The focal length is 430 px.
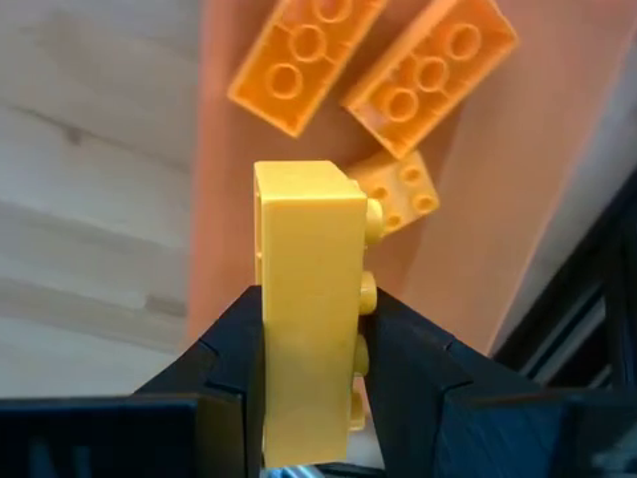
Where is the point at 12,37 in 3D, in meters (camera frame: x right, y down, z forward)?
(-0.127, -0.084, 0.168)

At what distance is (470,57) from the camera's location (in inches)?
6.78

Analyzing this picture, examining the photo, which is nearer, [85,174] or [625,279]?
[85,174]

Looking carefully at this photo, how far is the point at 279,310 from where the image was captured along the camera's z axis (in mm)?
80

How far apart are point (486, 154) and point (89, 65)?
0.601 ft

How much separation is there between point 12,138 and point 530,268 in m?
0.279

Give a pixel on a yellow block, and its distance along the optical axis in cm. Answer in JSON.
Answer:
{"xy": [303, 252], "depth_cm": 7.7}

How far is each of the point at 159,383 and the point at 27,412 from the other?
28 mm

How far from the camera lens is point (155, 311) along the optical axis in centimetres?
24.2

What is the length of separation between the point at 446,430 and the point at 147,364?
0.238 metres

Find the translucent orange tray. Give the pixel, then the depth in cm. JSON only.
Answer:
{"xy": [226, 213], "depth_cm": 21.7}

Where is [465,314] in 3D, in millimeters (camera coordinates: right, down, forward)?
(71, 37, 218)

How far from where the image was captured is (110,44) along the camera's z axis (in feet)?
0.572

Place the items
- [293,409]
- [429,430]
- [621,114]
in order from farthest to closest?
[621,114], [293,409], [429,430]

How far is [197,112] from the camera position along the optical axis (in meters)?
0.193

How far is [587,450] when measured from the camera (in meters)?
0.040

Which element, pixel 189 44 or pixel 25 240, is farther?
pixel 25 240

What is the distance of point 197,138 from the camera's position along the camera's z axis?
0.198 m

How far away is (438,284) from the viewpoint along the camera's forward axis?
0.765ft
